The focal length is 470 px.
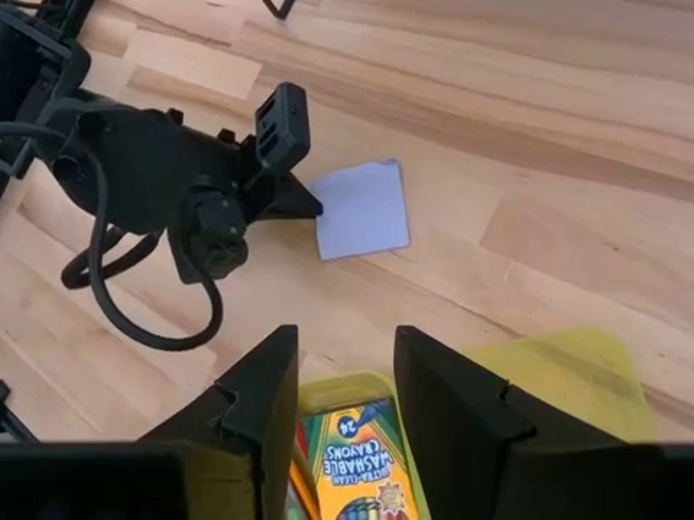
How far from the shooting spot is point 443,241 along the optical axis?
1.225 feet

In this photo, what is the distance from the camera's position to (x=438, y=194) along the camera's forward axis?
0.383 metres

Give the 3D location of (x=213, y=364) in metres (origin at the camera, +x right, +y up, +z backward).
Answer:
(-0.123, -0.097, -0.423)

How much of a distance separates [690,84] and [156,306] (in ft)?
1.551

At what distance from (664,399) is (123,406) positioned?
0.448 meters

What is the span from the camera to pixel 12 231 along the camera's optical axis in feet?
1.848

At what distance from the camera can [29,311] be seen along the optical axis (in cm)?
52.5

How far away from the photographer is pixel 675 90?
1.121ft

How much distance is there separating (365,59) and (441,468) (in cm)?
41.3

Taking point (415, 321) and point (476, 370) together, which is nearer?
point (476, 370)

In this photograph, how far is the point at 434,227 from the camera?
379 mm

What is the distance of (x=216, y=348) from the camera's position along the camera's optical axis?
0.425 m

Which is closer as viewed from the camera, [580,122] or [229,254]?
[229,254]

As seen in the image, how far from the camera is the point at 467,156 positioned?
0.381 metres

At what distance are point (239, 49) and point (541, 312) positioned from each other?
38.8 centimetres

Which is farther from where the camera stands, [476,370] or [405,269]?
[405,269]

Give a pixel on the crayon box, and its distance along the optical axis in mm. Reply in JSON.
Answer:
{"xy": [353, 465], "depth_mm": 334}

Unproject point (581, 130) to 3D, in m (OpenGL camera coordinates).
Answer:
(0.170, 0.094, -0.356)
